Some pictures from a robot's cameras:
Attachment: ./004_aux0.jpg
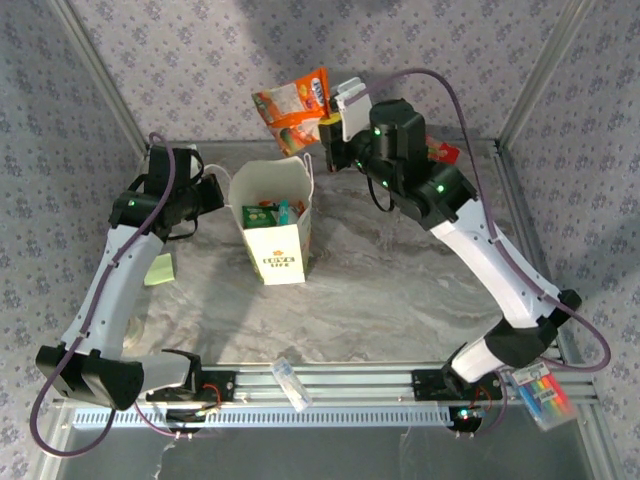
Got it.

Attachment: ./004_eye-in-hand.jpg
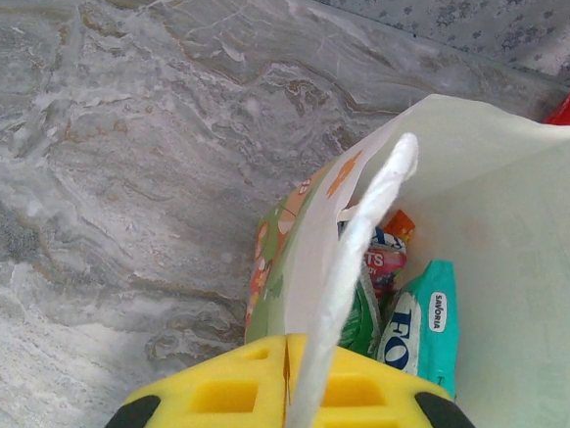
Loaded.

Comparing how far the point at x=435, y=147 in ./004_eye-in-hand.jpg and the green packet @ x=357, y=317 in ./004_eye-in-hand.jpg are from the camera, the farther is the green packet @ x=357, y=317 in ./004_eye-in-hand.jpg.
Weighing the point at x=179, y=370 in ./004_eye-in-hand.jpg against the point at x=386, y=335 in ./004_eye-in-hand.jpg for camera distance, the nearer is the point at x=386, y=335 in ./004_eye-in-hand.jpg.
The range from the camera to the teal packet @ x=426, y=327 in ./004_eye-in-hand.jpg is 0.23 meters.
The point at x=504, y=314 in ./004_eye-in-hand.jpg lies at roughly 0.26 meters from the camera.
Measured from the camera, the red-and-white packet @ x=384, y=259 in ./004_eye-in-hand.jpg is 0.33 meters away.
